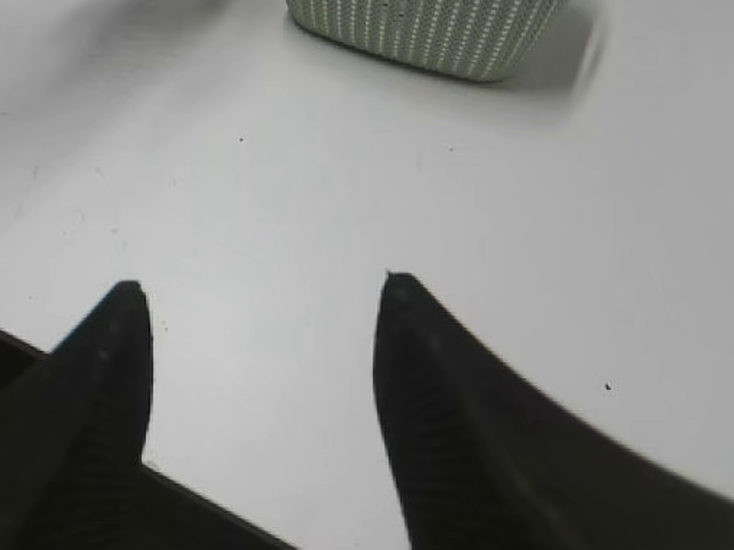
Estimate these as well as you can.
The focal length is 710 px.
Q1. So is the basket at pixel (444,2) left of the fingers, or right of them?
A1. Right

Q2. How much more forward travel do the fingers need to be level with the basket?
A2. 33.6 centimetres

